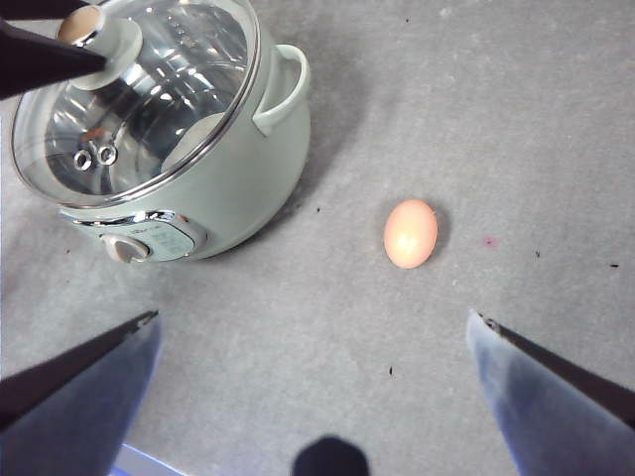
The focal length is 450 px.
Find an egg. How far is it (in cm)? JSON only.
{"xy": [409, 233], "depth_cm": 35.7}
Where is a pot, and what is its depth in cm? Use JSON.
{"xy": [248, 188], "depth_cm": 37.2}
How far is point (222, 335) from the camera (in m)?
0.413
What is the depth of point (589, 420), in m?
0.084
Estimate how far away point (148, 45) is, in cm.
42.8
